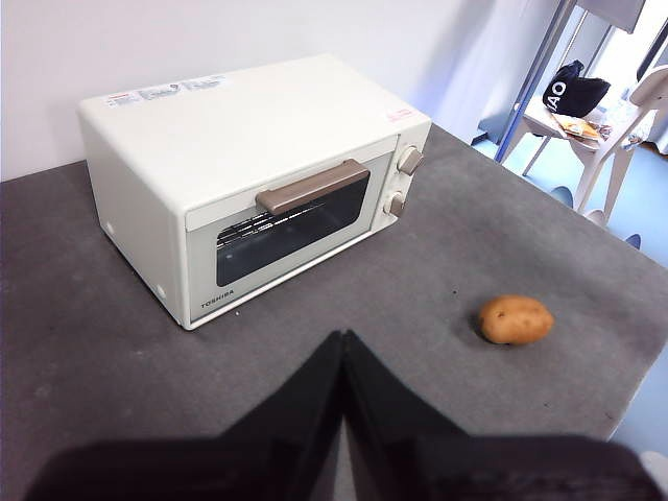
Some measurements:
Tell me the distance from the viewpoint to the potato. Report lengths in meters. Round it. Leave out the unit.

0.59

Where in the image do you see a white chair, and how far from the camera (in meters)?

(x=592, y=170), 1.81 meters

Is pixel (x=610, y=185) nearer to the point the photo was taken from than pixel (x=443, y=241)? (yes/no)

No.

